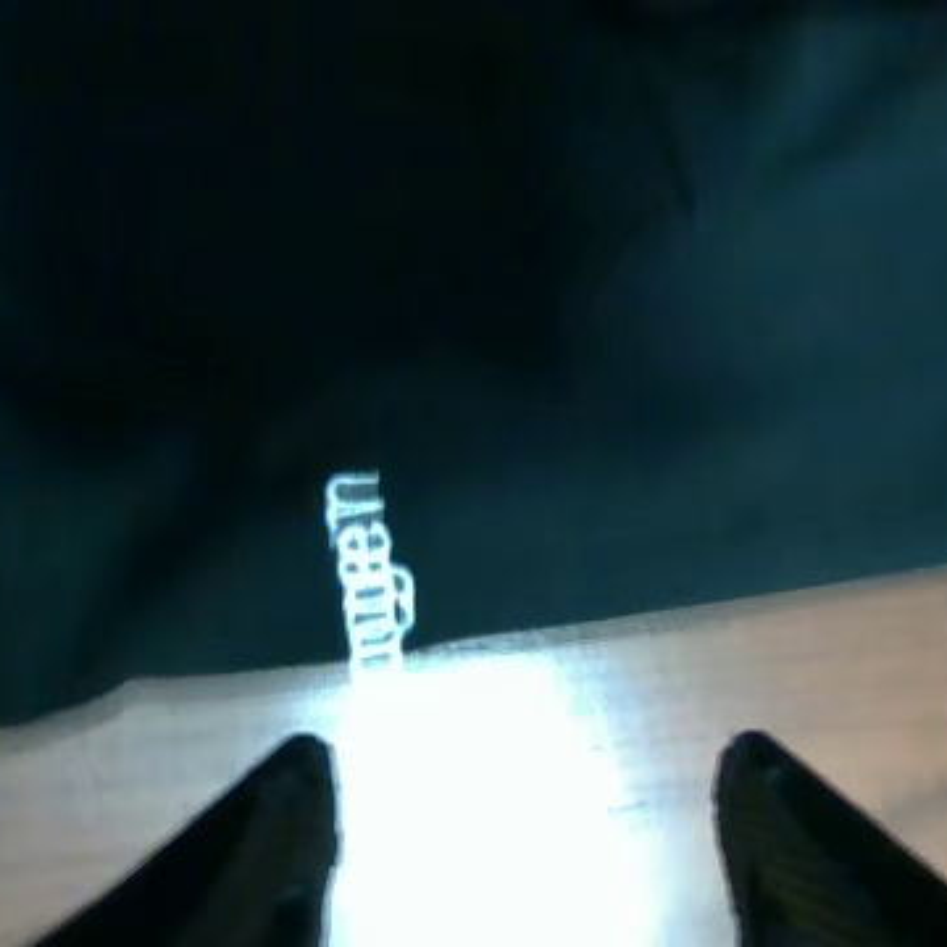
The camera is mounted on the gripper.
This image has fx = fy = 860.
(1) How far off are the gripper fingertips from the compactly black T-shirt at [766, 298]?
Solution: ~99 millimeters
